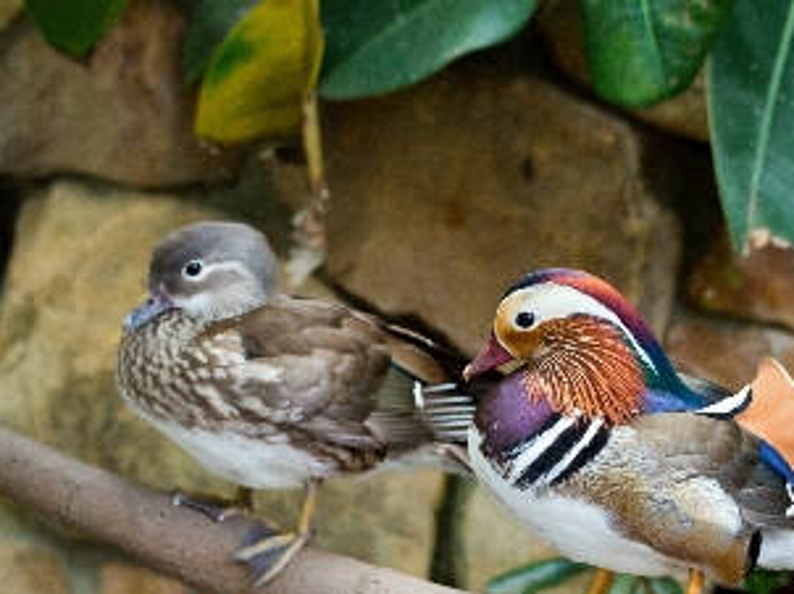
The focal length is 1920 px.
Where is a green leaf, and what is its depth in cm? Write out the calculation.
Location: (535, 576)
Edges: (485, 590), (587, 566)
Apparent size = sqrt((587 - 485)**2 + (590 - 566)**2) = 105 px
Actual size ~ 9.9 cm
Depth = focal length * actual size / apparent size = 1920 * 9.9 / 105 = 181.0 cm
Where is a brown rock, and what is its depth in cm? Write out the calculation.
Location: (487, 198)
Edges: (301, 185), (677, 222)
Apparent size = sqrt((677 - 301)**2 + (222 - 185)**2) = 378 px
Actual size ~ 36.5 cm
Depth = focal length * actual size / apparent size = 1920 * 36.5 / 378 = 185.4 cm
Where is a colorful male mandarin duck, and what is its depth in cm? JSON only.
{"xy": [655, 463], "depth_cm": 134.4}
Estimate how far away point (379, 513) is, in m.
1.89
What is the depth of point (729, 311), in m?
1.84
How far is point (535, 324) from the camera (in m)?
1.34
